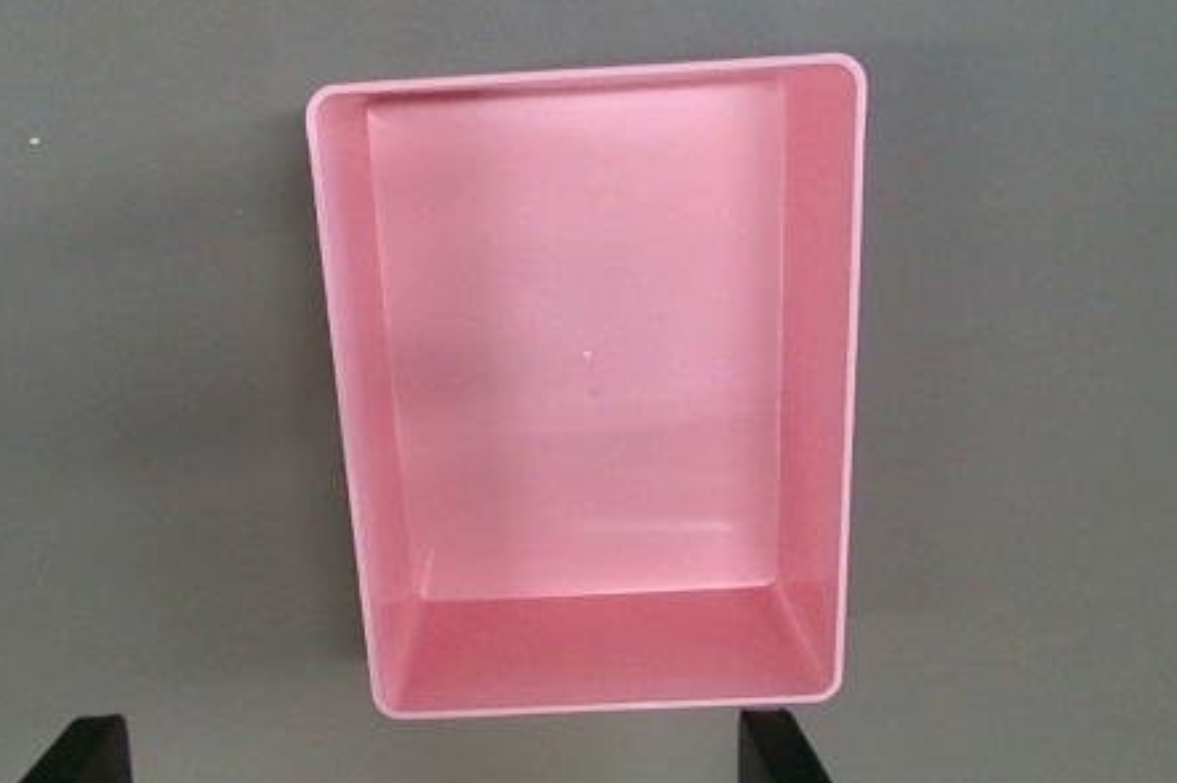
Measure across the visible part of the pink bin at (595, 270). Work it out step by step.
Physical size: about 24.1 cm
Opposite edges: (339, 398), (853, 377)
Size in the image = sqrt((853 - 339)^2 + (398 - 377)^2) = 514 px
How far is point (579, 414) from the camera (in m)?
0.588
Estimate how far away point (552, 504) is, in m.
0.605
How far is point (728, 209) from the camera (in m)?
0.548
